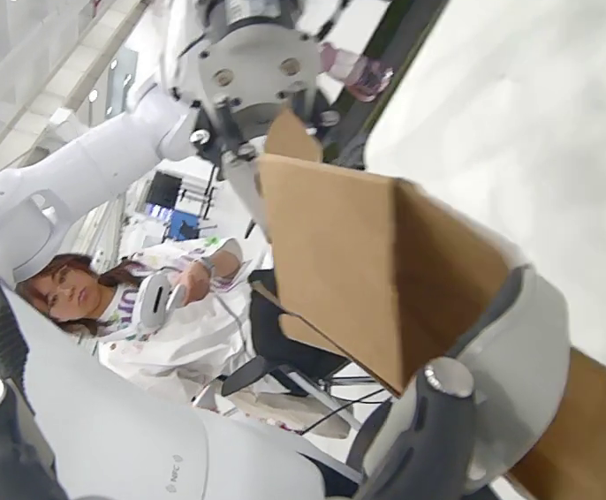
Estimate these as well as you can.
The distance between the lens and the surface at column 65, row 402 is 39.1 centimetres.
The surface at column 581, row 272 sits 29.9 centimetres from the camera.
The additional distance from the camera to the surface at column 157, row 334, beyond the surface at column 598, row 327, is 75.4 centimetres.
The vector from the surface at column 65, row 402 to the surface at column 157, row 359 has a length of 62.7 centimetres.
The picture puts the surface at column 58, row 19 at a depth of 518.8 centimetres.
The surface at column 157, row 359 lies at roughly 99.7 centimetres from the camera.
A string stretched from the surface at column 581, row 272 to the surface at column 598, row 327 would measure 3.9 centimetres.
The camera is separated from the surface at column 305, row 53 by 24.5 centimetres.
